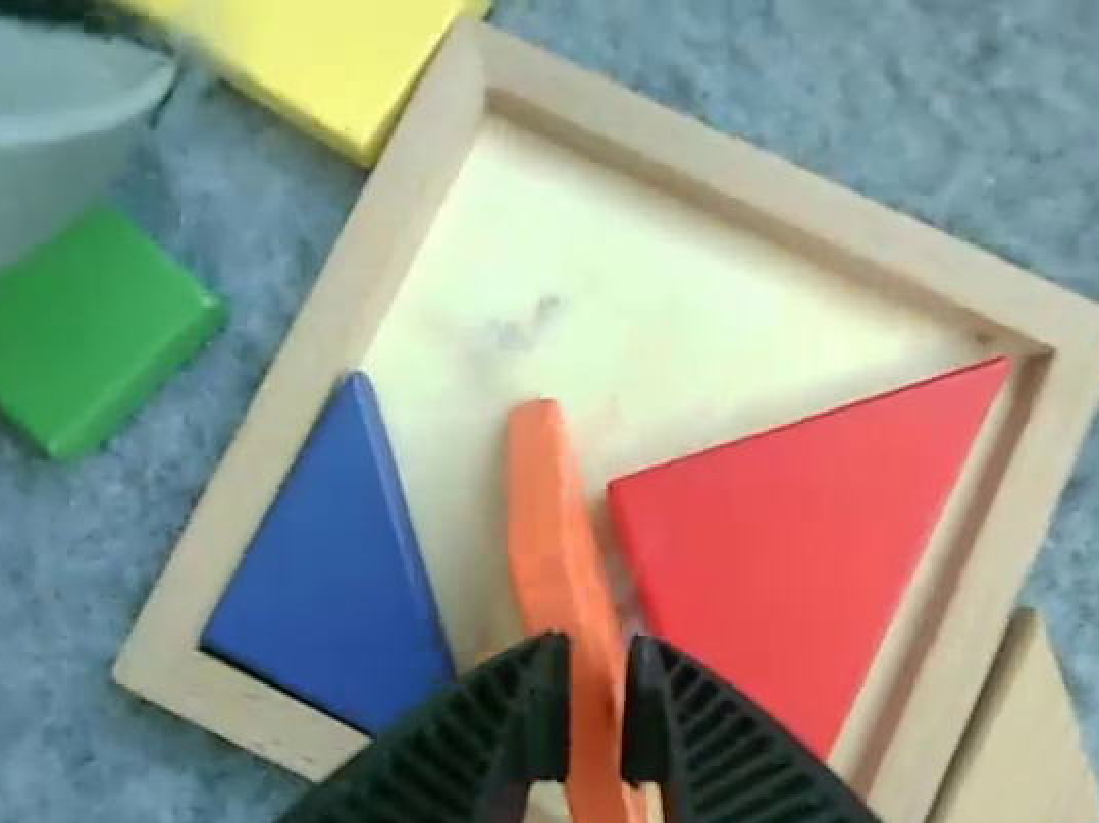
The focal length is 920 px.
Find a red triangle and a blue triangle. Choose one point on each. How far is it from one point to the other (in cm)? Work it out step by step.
Red triangle: pixel (810, 538), depth ≈ 14.1 cm
Blue triangle: pixel (331, 573), depth ≈ 13.8 cm
Gap in the image plane ≈ 7.3 cm
Depth gap = 14.1 − 13.8 = 0.3 cm
Total distance = √(gap in the image plane² + depth gap²) = √(7.3² + 0.3²) = 7.3 cm
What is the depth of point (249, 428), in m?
0.142
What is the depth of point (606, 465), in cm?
14.9
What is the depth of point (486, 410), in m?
0.150
